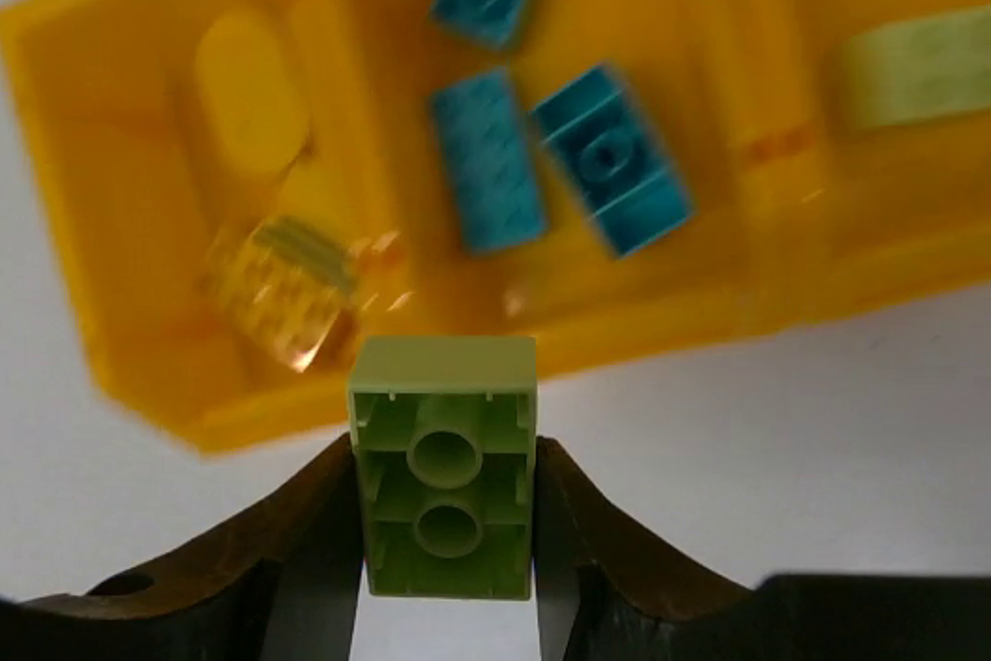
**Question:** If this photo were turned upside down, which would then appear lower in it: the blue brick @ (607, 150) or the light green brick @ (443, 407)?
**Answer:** the blue brick

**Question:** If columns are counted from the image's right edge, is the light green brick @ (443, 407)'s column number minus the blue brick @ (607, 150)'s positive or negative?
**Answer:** positive

